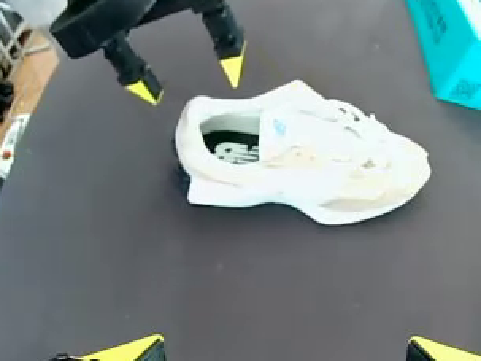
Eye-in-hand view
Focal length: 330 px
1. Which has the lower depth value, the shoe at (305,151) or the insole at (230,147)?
shoe
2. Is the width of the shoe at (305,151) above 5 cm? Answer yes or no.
yes
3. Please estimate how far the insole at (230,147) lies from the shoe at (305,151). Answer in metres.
0.101
